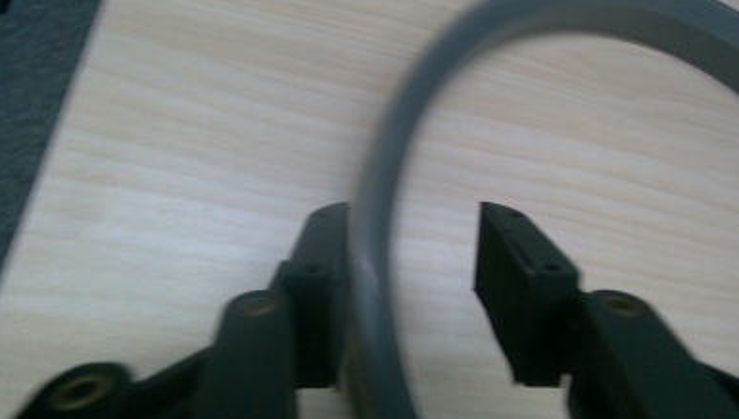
Operator: Give me the range from the camera to the surface at (469, 254). Report lengths in cm.
Robot: 13.9
Operator: What is the depth value of the surface at (83, 131)? Report lengths in cm.
Robot: 12.1
Operator: How far is the surface at (190, 148) from where the picture was taken? Report lengths in cm.
Robot: 12.7
Operator: Between the surface at (453, 143) and the surface at (171, 396), which is at greater depth?
Robot: surface at (453, 143)
Operator: Guess how far the surface at (622, 268) is from the lens. Report lengths in cm.
Robot: 15.2
Operator: distance from camera to the surface at (665, 285)? Report lengths in cm.
Robot: 15.4
Operator: Compute the norm of the vector from the surface at (622, 268) to the surface at (469, 254). Report lengths in cm.
Robot: 6.2
